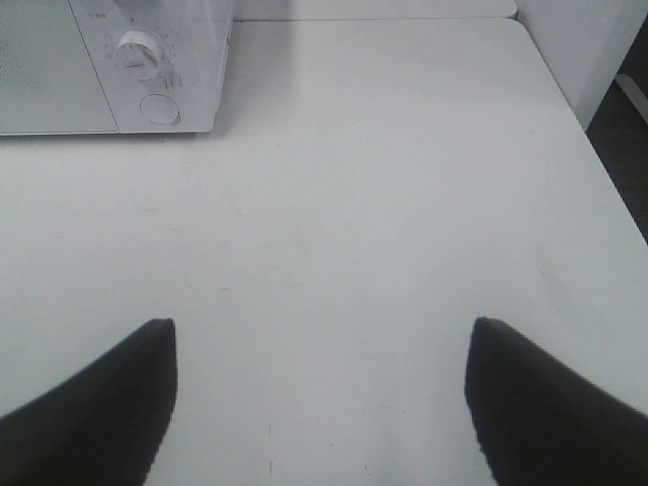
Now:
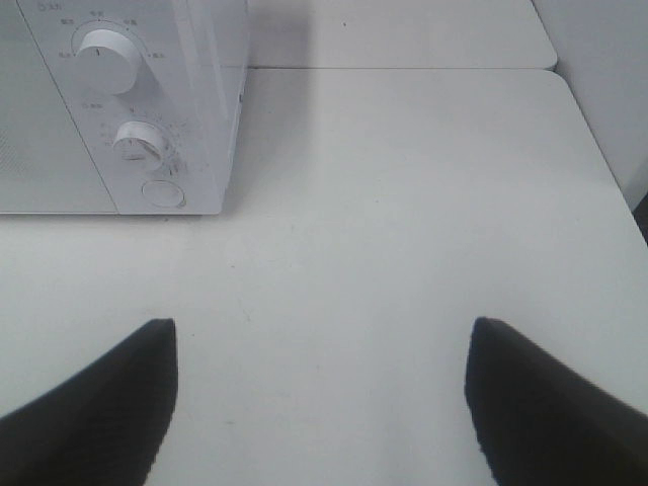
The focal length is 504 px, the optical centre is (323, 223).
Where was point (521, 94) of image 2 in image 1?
[484, 37]
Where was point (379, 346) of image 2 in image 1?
[356, 232]
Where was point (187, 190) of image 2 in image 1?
[182, 106]
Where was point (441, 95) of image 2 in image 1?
[412, 39]
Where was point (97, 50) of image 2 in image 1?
out of view
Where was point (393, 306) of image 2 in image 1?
[368, 202]
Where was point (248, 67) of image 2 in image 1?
[234, 20]
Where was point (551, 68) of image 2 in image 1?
[511, 16]
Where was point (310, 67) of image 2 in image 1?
[292, 19]
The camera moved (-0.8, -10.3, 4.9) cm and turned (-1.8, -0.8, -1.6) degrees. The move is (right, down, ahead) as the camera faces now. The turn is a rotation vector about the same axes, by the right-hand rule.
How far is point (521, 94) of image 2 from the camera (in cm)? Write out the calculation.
Same point in image 1: (484, 37)
Lens distortion: small
With the camera's turn undone = (484, 37) rotated by (1.8, 0.8, 1.6) degrees = (499, 23)
Disparity in y = 23 - 94 = -71 px
Pixels from centre = 23 - 223 = -200 px
Depth = (focal length * move down - pixels from centre * move ahead) / disparity = (504 * (-10.3) - (-200) * 4.9) / (-71) = (-5191.2 - (-980)) / (-71) = -4211.2 / (-71) = 59.3 cm
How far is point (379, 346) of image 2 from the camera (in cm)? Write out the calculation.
Same point in image 1: (356, 232)
Lens distortion: small
With the camera's turn undone = (356, 232) rotated by (1.8, 0.8, 1.6) degrees = (363, 217)
Disparity in y = 217 - 346 = -129 px
Pixels from centre = 217 - 223 = -6 px
Depth = (focal length * move down - pixels from centre * move ahead) / disparity = (504 * (-10.3) - (-6) * 4.9) / (-129) = (-5191.2 - (-29.4)) / (-129) = -5161.8 / (-129) = 40.0 cm
